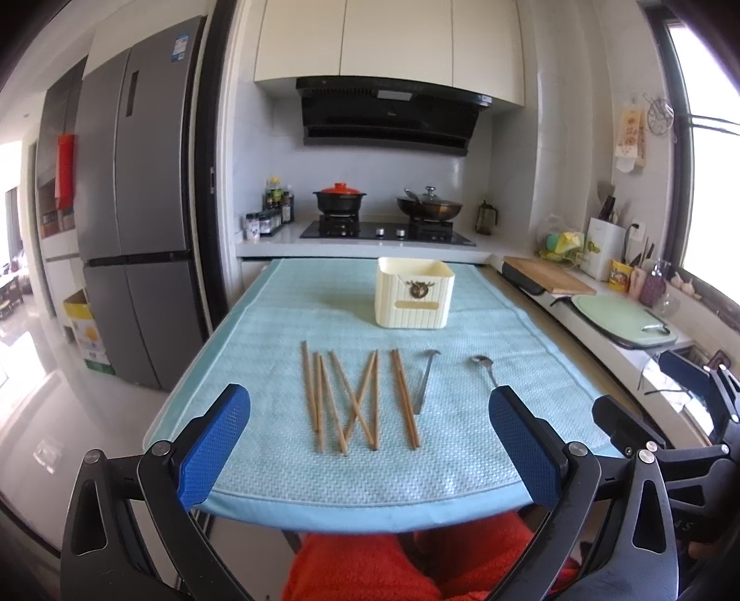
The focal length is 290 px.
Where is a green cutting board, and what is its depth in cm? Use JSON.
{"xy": [613, 322], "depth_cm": 52.5}
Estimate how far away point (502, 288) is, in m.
0.90
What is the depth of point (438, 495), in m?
0.28
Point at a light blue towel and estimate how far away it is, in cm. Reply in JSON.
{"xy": [276, 481], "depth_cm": 28.1}
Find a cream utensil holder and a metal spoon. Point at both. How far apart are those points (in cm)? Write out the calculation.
Cream utensil holder: at (412, 289), depth: about 58.8 cm
Metal spoon: at (433, 353), depth: about 53.5 cm
Difference in the image plane: about 13.1 cm
Depth difference = 58.8 - 53.5 = 5.3 cm
Distance = sqrt(difference in the image plane^2 + depth difference^2) = sqrt(13.1^2 + 5.3^2) = 14.1 cm
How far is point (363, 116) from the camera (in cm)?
118.8
